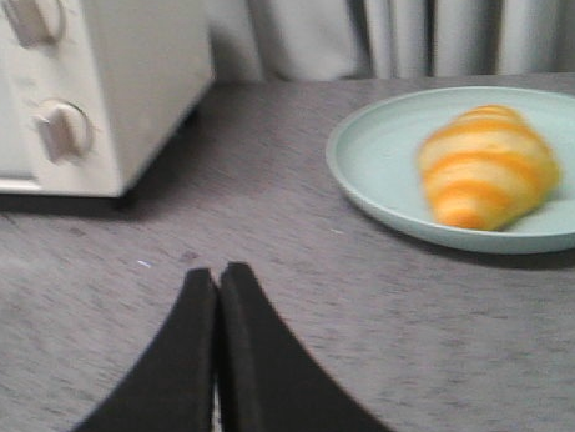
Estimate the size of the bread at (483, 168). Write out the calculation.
True size ≈ 7.4 cm
Edge pixels: (426, 198), (542, 139)
Size in pixels = √((542 - 426)² + (198 - 139)²) = 130 px
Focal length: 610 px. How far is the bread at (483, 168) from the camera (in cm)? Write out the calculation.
Distance = focal length · true size / size in pixels = 610 · 7.4 / 130 = 34.7 cm
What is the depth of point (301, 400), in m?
0.071
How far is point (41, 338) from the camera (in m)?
0.330
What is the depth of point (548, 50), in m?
0.580
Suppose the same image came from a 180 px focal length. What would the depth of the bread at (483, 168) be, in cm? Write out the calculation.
Distance = focal length · true size / size in pixels = 180 · 7.4 / 130 = 10.2 cm
